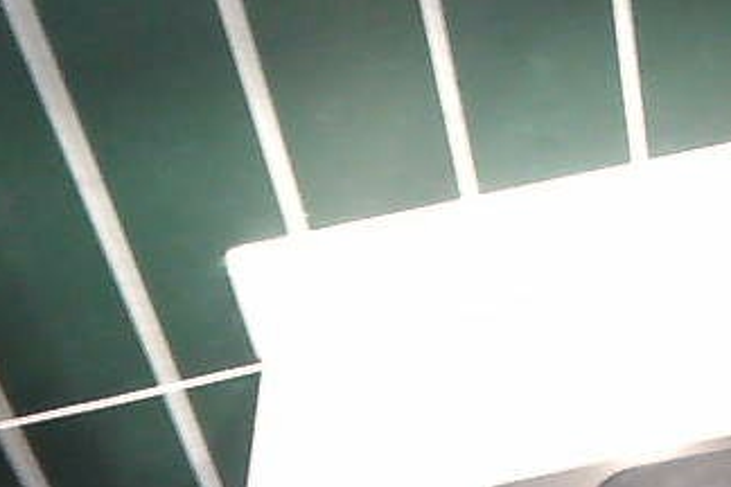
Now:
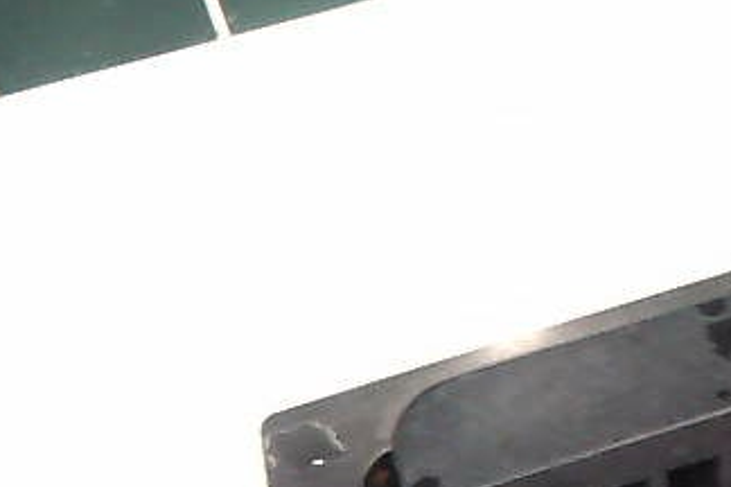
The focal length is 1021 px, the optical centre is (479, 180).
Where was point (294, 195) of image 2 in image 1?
[509, 324]
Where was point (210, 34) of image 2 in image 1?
[462, 193]
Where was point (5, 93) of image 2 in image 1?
[311, 229]
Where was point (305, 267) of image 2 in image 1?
[518, 379]
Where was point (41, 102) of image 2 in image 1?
[335, 237]
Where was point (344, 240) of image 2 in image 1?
[548, 361]
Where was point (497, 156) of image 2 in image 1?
[674, 305]
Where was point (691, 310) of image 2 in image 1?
out of view
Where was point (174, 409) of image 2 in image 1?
[419, 475]
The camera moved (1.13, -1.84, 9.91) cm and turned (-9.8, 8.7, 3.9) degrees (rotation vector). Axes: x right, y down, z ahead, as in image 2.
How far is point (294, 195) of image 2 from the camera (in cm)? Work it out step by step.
Match in image 1: (509, 324)
Lens distortion: small
With the camera's turn undone = (509, 324) rotated by (9.8, -8.7, -3.9) degrees = (357, 152)
Disparity in x = 357 − 294 = 63 px
Pixels from centre = 357 − 479 = -122 px
Depth = (focal length × move right − pixels from centre × move ahead) ÷ disparity = (1021 × 1.13 − (-122) × 9.91) ÷ 63 = (1153.73 − (-1209.02)) ÷ 63 = 2362.75 ÷ 63 = 37.5 cm
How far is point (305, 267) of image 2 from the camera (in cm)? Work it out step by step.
Match in image 1: (518, 379)
Lens distortion: small
With the camera's turn undone = (518, 379) rotated by (9.8, -8.7, -3.9) degrees = (370, 204)
Disparity in x = 370 − 305 = 65 px
Pixels from centre = 370 − 479 = -109 px
Depth = (focal length × move right − pixels from centre × move ahead) ÷ disparity = (1021 × 1.13 − (-109) × 9.91) ÷ 65 = (1153.73 − (-1080.19)) ÷ 65 = 2233.92 ÷ 65 = 34.4 cm
